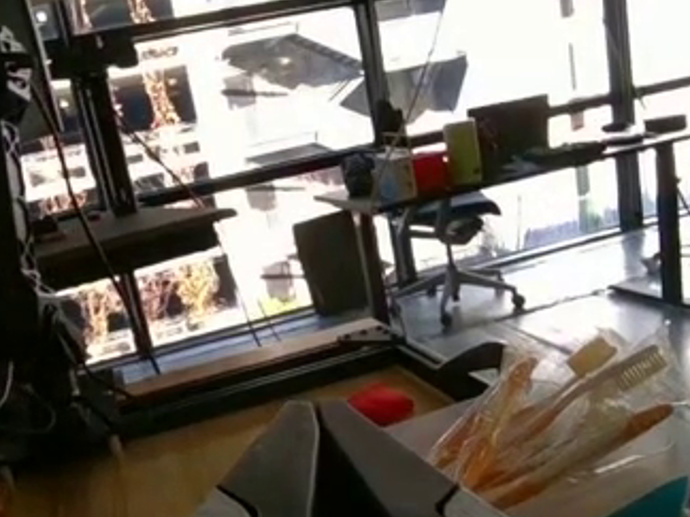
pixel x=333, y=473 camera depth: 3in
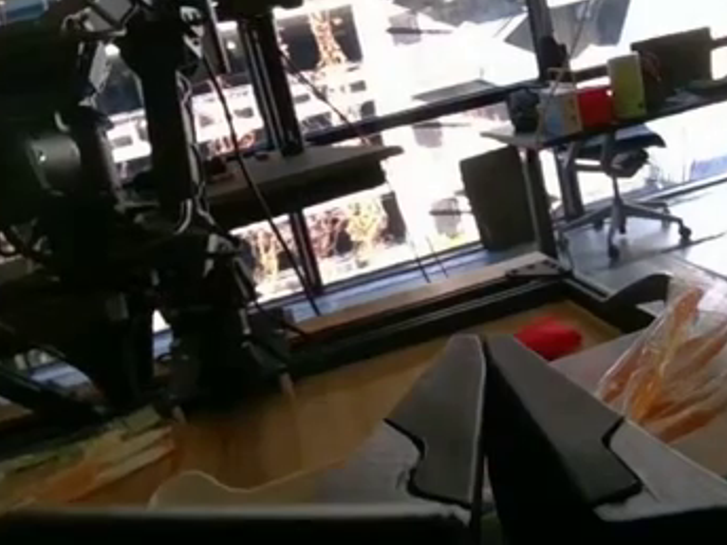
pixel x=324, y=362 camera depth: 28in
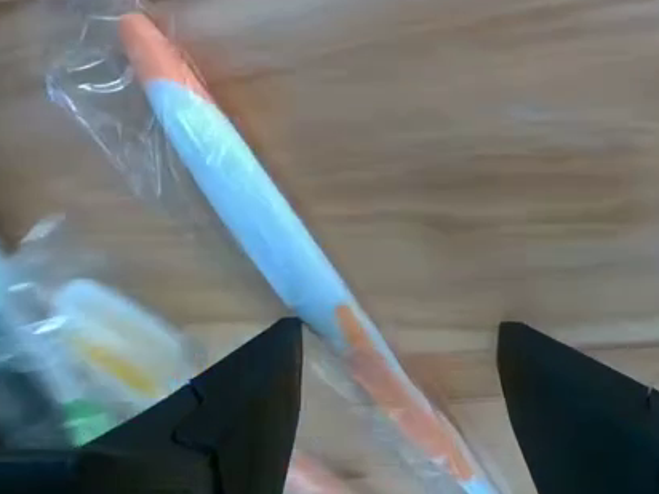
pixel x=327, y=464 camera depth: 5in
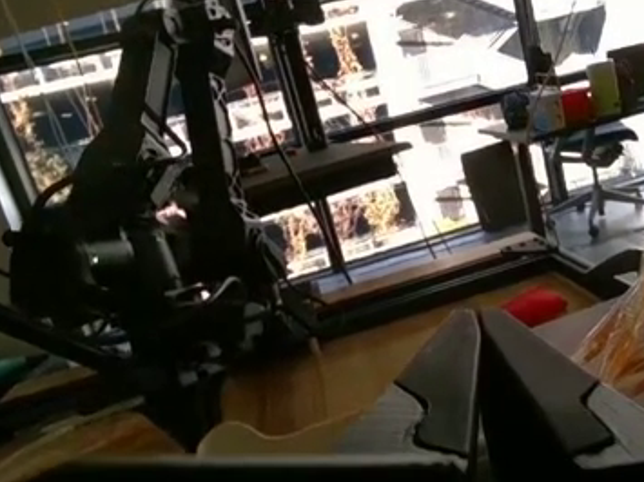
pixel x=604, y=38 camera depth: 134in
